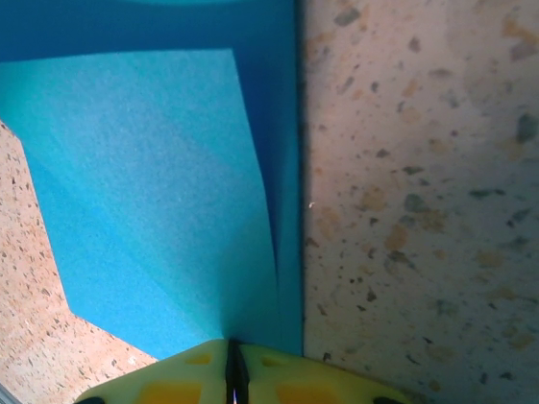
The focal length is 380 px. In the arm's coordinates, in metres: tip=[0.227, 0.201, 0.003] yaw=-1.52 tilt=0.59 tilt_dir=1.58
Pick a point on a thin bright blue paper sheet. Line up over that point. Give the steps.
Thin bright blue paper sheet: at (145, 97)
Going straight down, the gripper lands at: (238, 357)
Error right in the picture ~ -0.020 m
Error up in the picture ~ 0.061 m
Picture right, in the arm's axes = (cos(yaw), sin(yaw)) = (cos(-1.52), sin(-1.52)) = (0.051, -0.999)
Picture up, in the arm's axes = (-sin(yaw), cos(yaw)) = (0.999, 0.051)
Move = error right * picture right + error up * picture up = -0.020 * (0.051, -0.999) + 0.061 * (0.999, 0.051) = (0.060, 0.023) m
Goal = tip + move = (0.227, 0.201) + (0.060, 0.023) = (0.287, 0.224) m
Length of the move = sqrt(0.060**2 + 0.023**2) = 0.064 m
Lined up before the move (within 0.02 m)? 0.064 >= 0.02, so no
